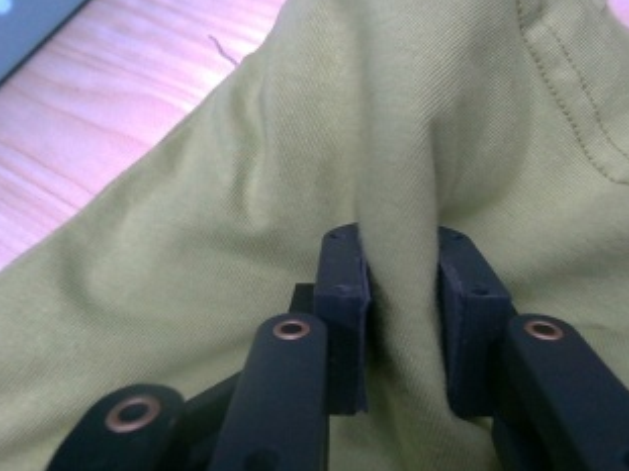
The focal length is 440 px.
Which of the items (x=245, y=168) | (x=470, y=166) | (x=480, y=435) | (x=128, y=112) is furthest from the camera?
(x=128, y=112)

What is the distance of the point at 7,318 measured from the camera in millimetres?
107

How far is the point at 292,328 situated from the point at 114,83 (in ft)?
0.44

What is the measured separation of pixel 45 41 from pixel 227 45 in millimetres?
70

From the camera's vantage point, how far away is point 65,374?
10.2 cm

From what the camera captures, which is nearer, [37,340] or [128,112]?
[37,340]

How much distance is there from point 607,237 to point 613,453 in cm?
6.9

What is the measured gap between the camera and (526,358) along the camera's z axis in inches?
2.37

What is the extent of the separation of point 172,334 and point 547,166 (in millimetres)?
104

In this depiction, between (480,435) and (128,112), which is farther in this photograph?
(128,112)

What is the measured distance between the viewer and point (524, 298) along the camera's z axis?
0.10 metres

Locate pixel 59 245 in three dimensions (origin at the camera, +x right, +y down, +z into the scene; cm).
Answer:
(-6.4, 0.3, 11.7)

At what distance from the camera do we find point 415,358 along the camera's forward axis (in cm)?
7.8

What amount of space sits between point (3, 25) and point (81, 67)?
2.5cm

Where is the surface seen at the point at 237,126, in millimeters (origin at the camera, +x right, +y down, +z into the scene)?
(-21, -31, 125)

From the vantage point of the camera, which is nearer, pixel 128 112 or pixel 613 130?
pixel 613 130

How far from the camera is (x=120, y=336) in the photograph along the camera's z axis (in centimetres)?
10.6

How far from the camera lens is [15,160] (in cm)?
15.6

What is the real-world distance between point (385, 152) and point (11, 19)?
149 millimetres

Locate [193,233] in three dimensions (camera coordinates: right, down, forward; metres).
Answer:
(-0.030, -0.001, 0.115)

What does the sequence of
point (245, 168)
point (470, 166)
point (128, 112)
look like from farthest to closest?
point (128, 112) > point (245, 168) > point (470, 166)

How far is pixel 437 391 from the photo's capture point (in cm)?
7.7

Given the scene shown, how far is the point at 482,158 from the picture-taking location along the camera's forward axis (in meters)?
0.10
